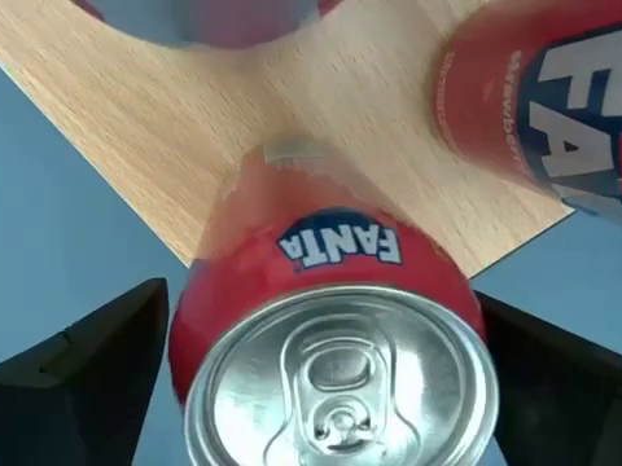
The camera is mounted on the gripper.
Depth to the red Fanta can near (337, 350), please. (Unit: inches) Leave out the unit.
2.8
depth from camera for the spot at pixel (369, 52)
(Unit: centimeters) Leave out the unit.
16.3
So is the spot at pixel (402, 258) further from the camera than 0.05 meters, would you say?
yes
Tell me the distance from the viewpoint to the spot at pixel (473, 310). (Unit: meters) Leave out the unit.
0.077
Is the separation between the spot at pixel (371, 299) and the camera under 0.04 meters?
no
